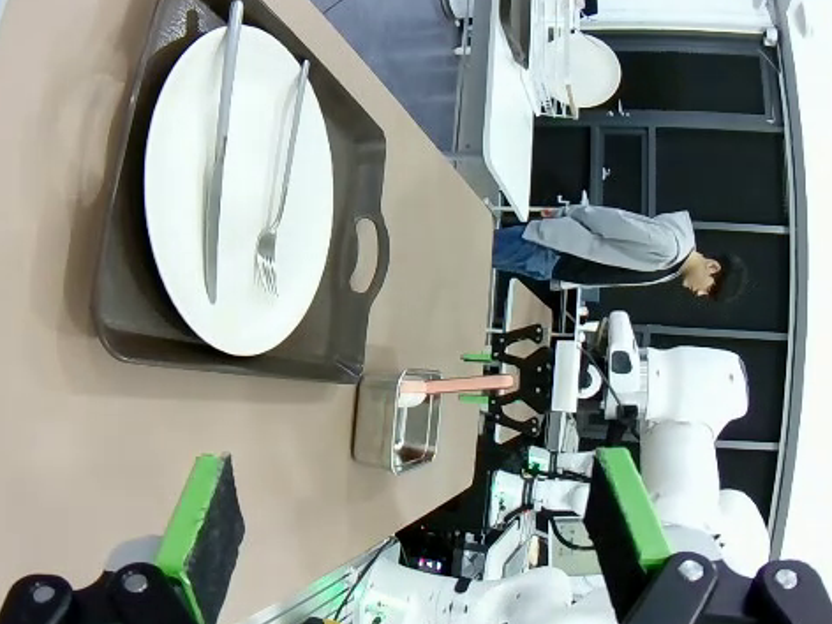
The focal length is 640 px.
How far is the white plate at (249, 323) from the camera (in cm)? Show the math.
Actual size ≈ 23.9 cm
Edges: (238, 44), (238, 355)
Size in the image = 355 - 44 = 311 px
Depth = focal length × actual size / size in the image = 640 × 23.9 / 311 = 49.2 cm
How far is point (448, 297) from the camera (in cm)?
107.0
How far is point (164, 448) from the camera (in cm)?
42.8
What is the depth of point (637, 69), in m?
4.394
